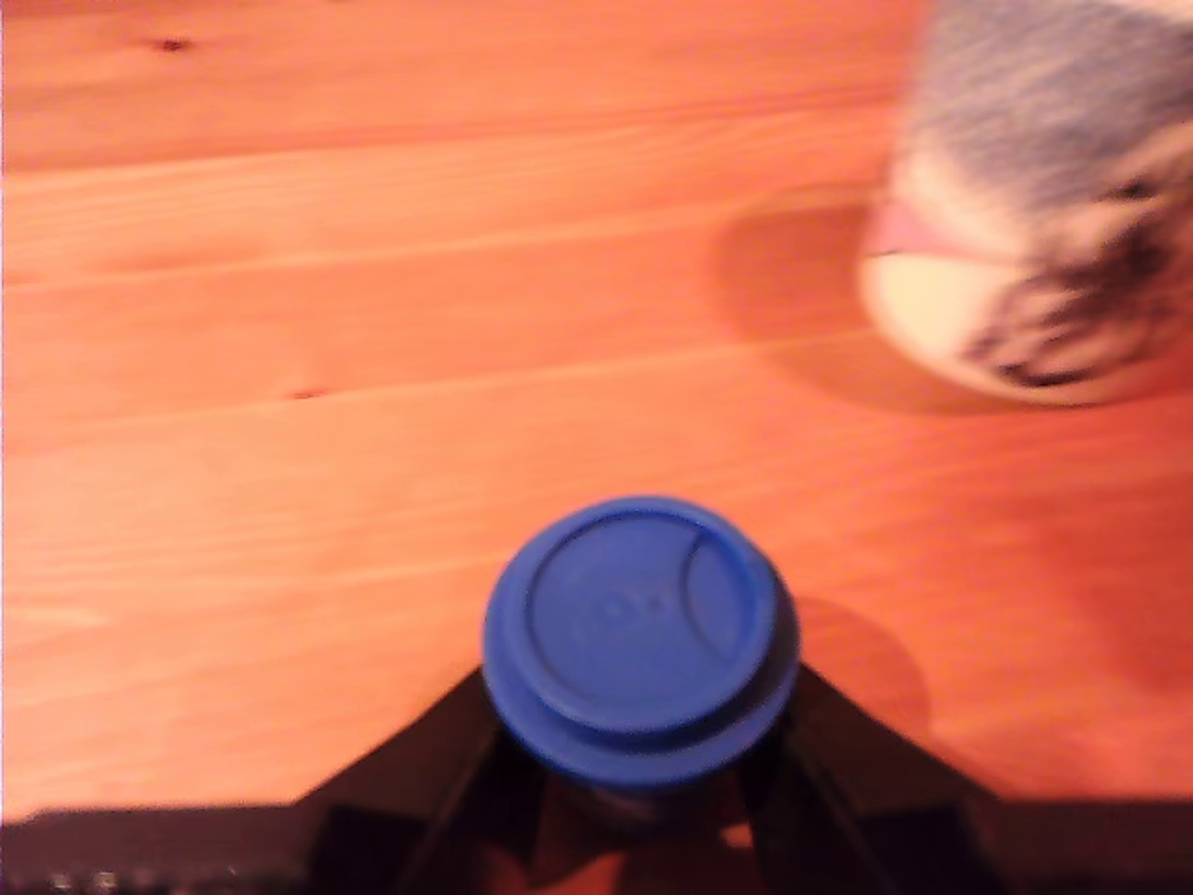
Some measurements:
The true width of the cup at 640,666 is 3.4 centimetres.
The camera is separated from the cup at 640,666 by 9.1 centimetres.
